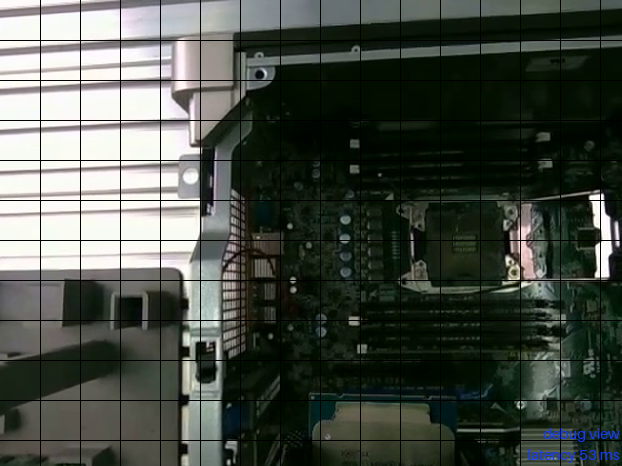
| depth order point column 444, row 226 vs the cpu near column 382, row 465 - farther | Point column 444, row 226 |
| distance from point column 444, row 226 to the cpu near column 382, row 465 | 10.3in |
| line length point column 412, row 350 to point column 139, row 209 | 10.2in |
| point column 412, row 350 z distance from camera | 14.3in |
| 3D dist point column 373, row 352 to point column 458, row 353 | 2.5in |
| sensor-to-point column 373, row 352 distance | 14.4in |
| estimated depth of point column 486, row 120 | 14.5in |
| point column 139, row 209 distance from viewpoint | 16.7in |
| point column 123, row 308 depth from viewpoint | 14.8in |
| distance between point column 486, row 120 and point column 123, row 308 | 12.5in |
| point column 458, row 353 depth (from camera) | 14.2in |
